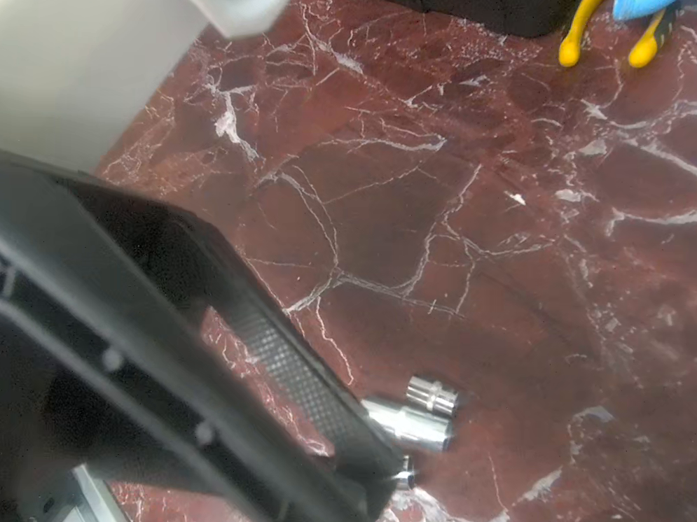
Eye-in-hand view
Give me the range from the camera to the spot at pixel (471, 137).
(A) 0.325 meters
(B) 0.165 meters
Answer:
(A)
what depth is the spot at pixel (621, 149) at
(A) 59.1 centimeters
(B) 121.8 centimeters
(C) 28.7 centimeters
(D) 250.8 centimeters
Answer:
(C)
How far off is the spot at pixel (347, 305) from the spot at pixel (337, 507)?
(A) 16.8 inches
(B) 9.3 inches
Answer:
(B)
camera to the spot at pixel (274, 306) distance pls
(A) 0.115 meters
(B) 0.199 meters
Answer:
(A)
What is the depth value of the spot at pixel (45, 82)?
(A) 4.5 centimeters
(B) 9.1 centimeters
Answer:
(B)
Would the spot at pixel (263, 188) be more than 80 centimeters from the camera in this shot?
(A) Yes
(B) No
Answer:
(B)
